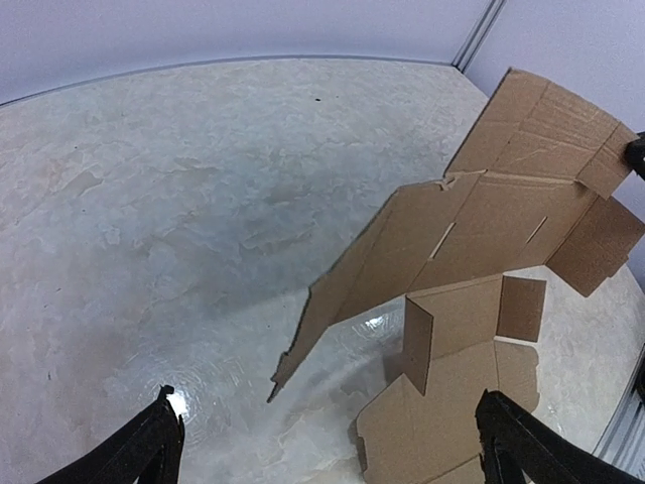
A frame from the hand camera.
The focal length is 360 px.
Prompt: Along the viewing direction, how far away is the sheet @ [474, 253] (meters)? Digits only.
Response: 0.219

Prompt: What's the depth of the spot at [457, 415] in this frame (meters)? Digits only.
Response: 0.265

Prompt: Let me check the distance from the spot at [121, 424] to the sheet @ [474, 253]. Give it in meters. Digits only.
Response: 0.270

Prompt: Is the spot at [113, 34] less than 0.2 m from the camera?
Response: no

